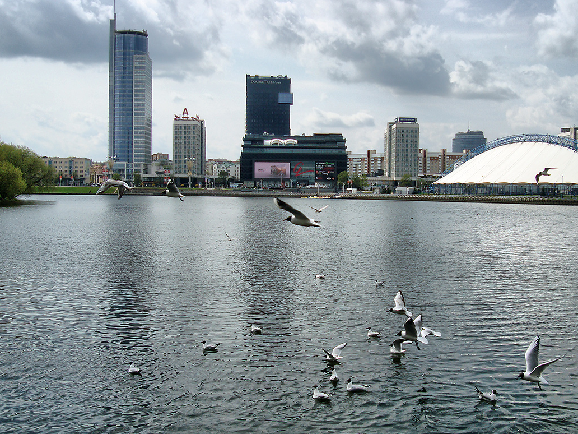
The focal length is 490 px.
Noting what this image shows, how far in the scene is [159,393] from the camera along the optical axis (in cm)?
1266

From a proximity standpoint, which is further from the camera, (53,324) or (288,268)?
(288,268)

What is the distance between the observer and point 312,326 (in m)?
18.0

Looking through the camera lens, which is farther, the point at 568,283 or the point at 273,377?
the point at 568,283

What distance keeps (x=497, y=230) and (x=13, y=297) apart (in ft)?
170

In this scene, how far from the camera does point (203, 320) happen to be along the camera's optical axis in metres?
18.9

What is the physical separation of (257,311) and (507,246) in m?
30.7

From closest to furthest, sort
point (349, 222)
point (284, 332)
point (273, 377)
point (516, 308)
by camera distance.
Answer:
point (273, 377) < point (284, 332) < point (516, 308) < point (349, 222)

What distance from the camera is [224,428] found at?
11.1 meters

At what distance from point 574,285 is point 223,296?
18862 mm

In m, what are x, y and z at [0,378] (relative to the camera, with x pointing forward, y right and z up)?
(13.59, -7.81, -4.37)

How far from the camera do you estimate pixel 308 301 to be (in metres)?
21.7

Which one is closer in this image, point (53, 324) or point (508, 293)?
point (53, 324)

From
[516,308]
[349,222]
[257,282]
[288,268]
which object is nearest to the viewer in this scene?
[516,308]

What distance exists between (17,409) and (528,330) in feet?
53.2

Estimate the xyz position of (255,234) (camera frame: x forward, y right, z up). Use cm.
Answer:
(5229, -352, -183)

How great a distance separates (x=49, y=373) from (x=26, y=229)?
43.7 meters

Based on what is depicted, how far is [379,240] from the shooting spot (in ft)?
150

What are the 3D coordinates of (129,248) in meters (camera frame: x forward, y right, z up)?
(40.13, -12.85, -2.52)

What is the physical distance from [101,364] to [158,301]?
7.35 meters

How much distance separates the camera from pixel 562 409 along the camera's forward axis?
11.9 m

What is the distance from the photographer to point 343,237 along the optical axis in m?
49.1

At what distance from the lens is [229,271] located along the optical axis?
1155 inches
